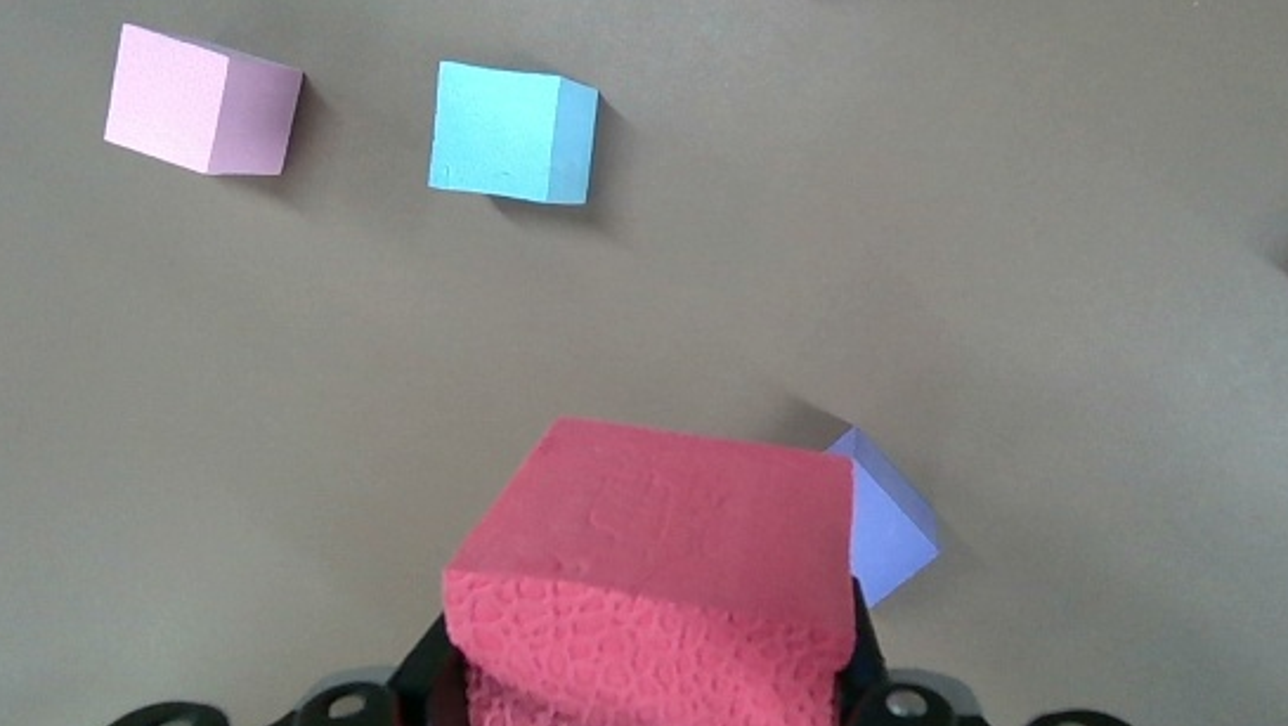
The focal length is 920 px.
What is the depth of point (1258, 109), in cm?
42.9
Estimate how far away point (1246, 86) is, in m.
0.428
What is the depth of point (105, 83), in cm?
52.1
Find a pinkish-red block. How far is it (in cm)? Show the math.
Pixel: (653, 618)
Opposite edges: (455, 640), (849, 654)
Apparent size = √((849 - 455)² + (654 - 640)²) = 394 px
Actual size ≈ 5.8 cm
Depth = focal length · actual size / apparent size = 920 · 5.8 / 394 = 13.5 cm
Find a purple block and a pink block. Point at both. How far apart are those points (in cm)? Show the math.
Purple block: pixel (894, 528), depth ≈ 42.0 cm
Pink block: pixel (202, 107), depth ≈ 44.8 cm
Difference in the image plane ≈ 39.0 cm
Depth difference = 44.8 - 42.0 = 2.8 cm
Distance = √(difference in the image plane² + depth difference²) = √(39.0² + 2.8²) = 39.1 cm
